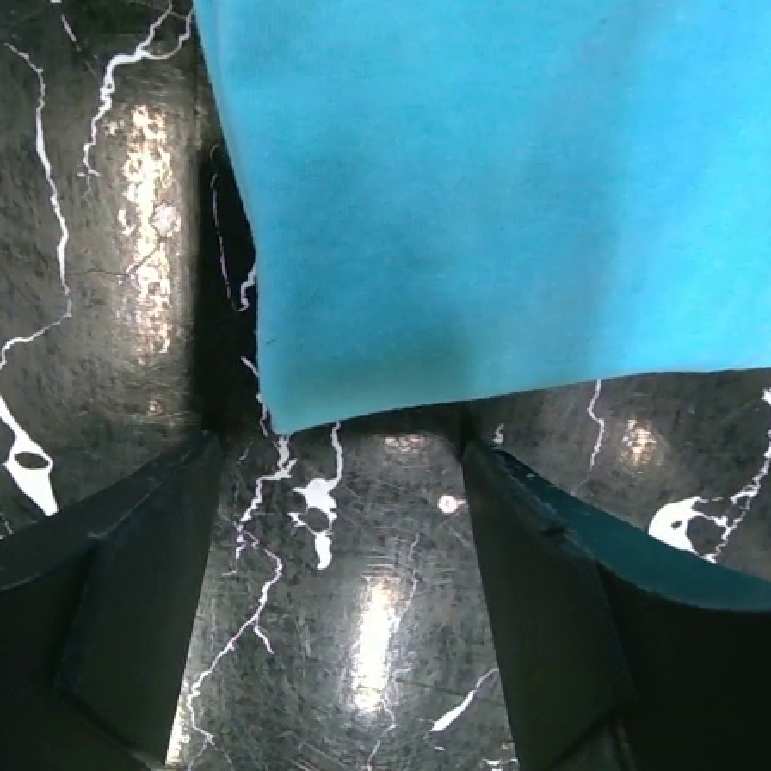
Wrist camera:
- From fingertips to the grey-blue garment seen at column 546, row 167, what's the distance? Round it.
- 0.07 m
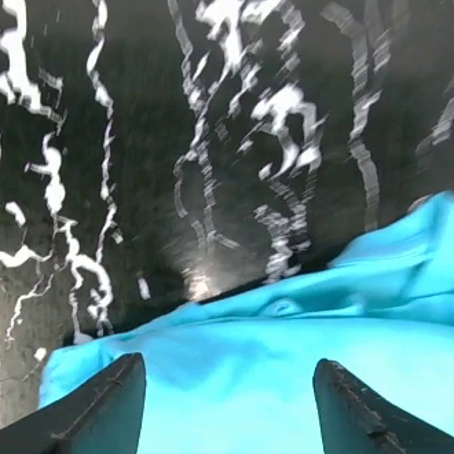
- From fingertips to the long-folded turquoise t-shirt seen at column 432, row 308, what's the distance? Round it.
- 0.18 m
